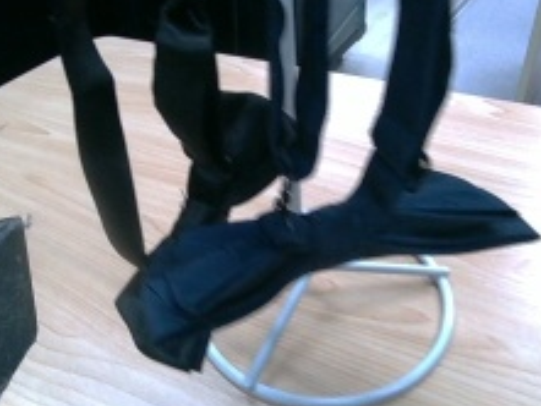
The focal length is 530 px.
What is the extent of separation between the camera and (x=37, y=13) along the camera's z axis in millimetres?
1266

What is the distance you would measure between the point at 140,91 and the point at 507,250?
349mm

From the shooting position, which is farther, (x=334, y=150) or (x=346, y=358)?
(x=334, y=150)

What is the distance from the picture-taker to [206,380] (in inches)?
9.91

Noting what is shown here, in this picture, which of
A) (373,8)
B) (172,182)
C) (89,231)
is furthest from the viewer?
(373,8)

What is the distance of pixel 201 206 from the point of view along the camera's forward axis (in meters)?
0.184

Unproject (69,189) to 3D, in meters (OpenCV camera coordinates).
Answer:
(-0.147, -0.010, 0.383)

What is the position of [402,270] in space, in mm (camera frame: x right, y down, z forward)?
(72, 37, 293)

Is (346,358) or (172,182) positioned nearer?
(346,358)

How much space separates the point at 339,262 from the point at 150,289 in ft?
0.187

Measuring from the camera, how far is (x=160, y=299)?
15.5cm

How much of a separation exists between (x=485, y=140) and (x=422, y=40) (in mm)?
294

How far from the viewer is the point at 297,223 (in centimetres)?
15.7

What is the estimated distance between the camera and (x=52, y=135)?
44.7cm

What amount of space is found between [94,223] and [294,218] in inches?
9.06

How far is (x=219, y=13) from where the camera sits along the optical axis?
1373 mm

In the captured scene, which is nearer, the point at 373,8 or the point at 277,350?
the point at 277,350

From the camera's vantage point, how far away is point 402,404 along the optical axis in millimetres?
237

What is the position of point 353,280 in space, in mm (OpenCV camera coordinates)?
(46, 43, 296)

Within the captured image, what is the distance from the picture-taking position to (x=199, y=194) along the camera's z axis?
0.602 ft

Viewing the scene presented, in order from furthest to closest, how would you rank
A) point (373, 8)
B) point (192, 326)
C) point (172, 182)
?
point (373, 8) → point (172, 182) → point (192, 326)

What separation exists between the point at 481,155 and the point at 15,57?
3.878 feet

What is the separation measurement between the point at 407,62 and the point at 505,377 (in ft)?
0.578
